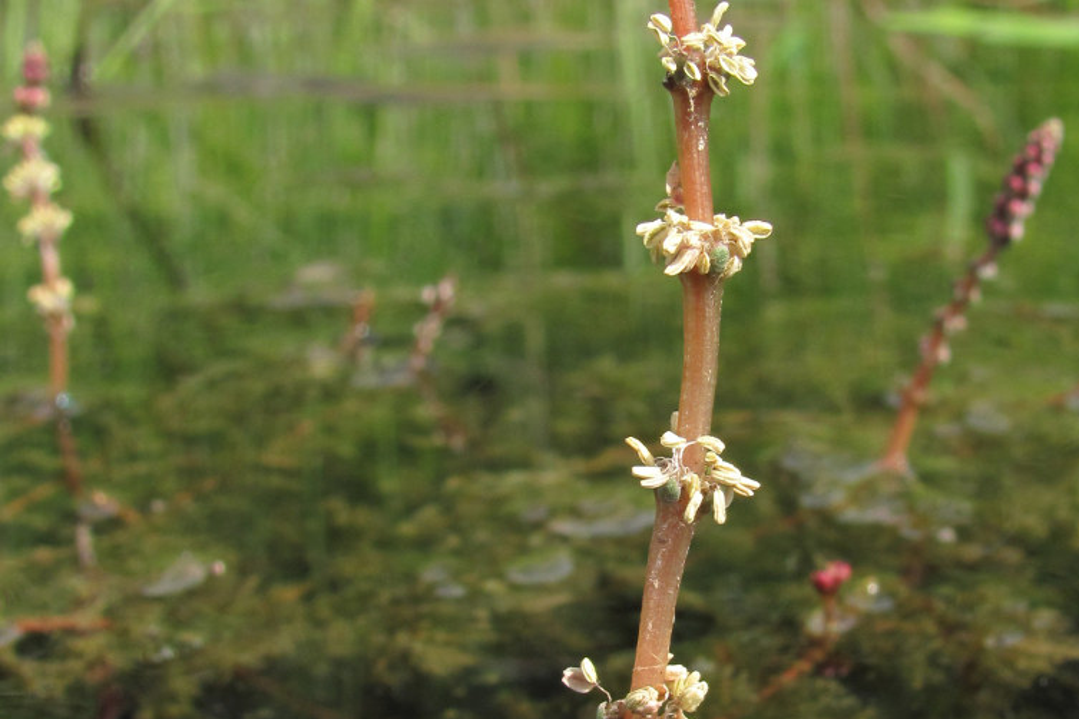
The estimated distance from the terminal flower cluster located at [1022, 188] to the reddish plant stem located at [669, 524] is 8.5 cm.
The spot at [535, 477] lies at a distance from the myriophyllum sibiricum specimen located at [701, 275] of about 10.7 cm.
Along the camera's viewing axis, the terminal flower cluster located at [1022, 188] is 18.1 cm out.
